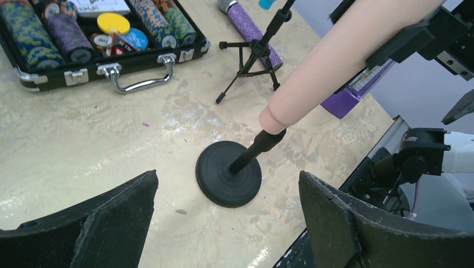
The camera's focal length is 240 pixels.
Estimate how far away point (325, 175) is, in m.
0.481
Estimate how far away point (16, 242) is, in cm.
5.3
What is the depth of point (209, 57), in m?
0.503
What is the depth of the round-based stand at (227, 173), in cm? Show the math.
Real size ≈ 10.7 cm
Opposite edges: (205, 148), (250, 200)
Apparent size = √((250 − 205)² + (200 − 148)²) = 69 px
Depth = focal length × real size ÷ apparent size = 240 × 10.7 ÷ 69 = 37.2 cm
